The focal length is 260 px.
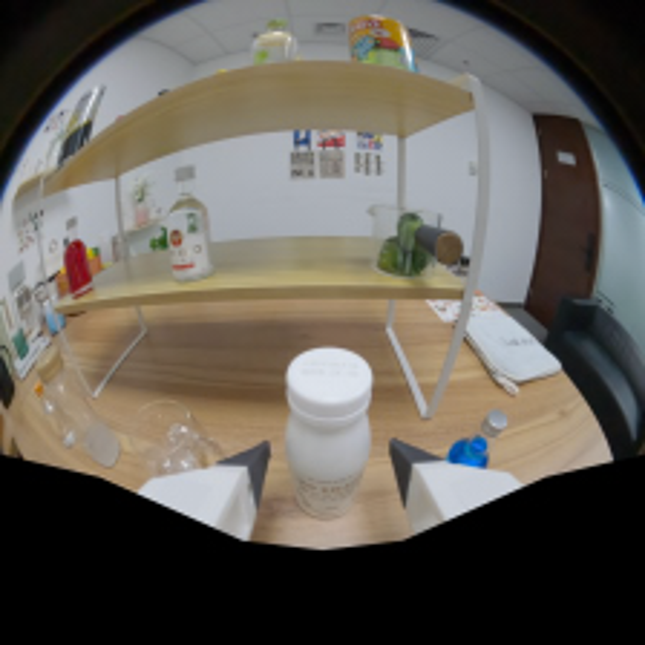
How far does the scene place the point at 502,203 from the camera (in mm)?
1727

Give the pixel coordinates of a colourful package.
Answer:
(378, 41)

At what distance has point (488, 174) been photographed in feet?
0.42

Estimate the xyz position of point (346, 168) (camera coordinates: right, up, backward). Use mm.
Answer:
(186, 1194, -1655)

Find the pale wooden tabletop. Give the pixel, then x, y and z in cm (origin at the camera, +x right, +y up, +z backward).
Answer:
(231, 361), at (-13.5, -5.5, -35.4)

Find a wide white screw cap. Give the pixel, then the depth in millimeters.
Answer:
(329, 384), 97 millimeters

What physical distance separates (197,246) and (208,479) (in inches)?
6.63

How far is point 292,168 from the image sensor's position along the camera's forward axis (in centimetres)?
164.6

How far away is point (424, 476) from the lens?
3.07 inches

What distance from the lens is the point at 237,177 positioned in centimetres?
164.9

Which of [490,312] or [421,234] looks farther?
[490,312]

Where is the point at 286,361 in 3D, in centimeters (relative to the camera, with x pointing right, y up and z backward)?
(-5.2, -5.3, -35.6)

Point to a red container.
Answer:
(76, 266)

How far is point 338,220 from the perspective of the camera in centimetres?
186.4

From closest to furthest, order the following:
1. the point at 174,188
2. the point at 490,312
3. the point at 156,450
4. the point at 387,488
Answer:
the point at 156,450
the point at 387,488
the point at 490,312
the point at 174,188

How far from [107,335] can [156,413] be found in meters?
0.41

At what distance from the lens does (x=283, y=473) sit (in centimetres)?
20.5

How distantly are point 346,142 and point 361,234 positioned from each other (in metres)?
0.78

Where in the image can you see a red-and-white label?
(185, 237)

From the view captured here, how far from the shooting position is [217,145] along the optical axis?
1.49m

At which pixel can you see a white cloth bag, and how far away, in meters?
(508,346), 0.343 meters

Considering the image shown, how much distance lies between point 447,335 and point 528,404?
0.20 meters

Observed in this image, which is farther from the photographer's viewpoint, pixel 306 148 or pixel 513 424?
pixel 306 148
